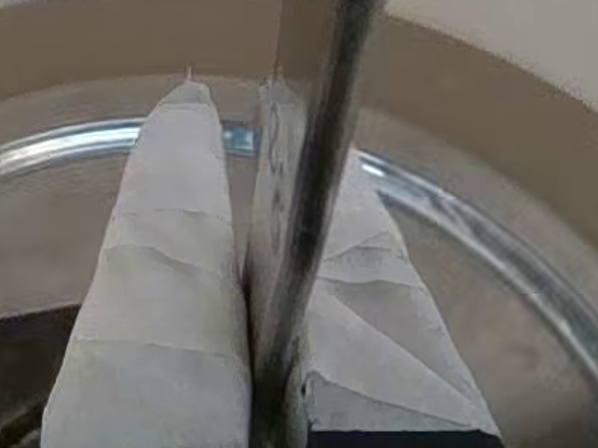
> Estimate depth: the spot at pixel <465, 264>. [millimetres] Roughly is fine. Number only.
253
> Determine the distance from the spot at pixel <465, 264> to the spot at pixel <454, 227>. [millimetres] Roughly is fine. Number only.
10
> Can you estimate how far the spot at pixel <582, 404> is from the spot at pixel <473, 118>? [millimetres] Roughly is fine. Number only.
77
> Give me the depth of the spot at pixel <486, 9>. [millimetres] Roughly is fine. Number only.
286
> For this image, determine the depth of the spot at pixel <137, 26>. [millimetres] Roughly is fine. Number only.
270
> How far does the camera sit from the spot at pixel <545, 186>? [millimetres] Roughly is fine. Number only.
264
